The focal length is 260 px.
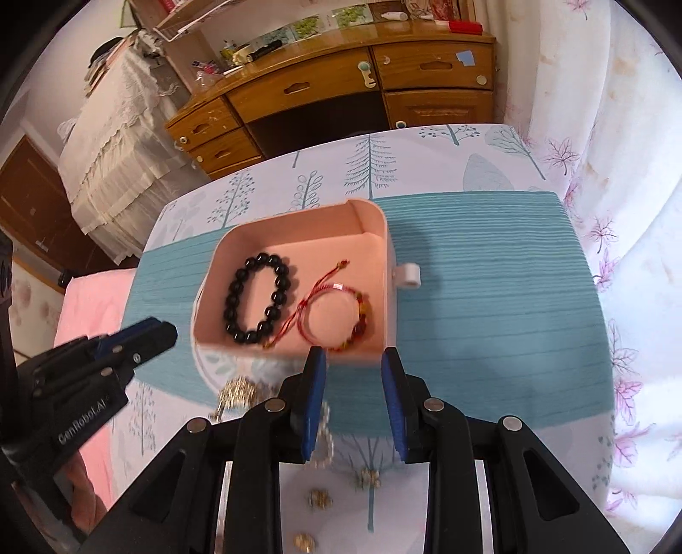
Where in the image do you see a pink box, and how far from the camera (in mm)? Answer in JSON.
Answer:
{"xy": [389, 272], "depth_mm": 184}

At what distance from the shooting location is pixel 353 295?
0.752ft

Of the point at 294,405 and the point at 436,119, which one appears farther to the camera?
the point at 436,119

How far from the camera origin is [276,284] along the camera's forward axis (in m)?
0.245

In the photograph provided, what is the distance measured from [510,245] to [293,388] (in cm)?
22.2

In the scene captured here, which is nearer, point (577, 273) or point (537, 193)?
point (577, 273)

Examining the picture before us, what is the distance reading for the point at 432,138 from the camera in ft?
0.968

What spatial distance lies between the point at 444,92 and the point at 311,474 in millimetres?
892

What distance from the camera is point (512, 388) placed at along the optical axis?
0.538ft

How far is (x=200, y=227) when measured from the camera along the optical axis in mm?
352

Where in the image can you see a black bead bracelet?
(255, 304)

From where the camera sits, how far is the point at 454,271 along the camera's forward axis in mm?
216

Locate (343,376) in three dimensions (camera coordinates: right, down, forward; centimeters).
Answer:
(-0.7, 6.8, 20.6)

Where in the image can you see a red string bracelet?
(341,317)

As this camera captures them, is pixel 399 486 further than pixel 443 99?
No

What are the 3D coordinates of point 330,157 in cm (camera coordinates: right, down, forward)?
(-3.1, -19.0, 33.0)

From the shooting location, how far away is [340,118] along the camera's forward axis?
2.377 feet

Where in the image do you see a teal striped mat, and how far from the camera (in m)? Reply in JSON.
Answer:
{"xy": [490, 307], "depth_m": 0.194}

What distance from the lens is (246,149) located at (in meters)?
0.857

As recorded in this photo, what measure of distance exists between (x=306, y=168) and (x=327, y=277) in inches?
7.34

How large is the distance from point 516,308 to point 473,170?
169mm
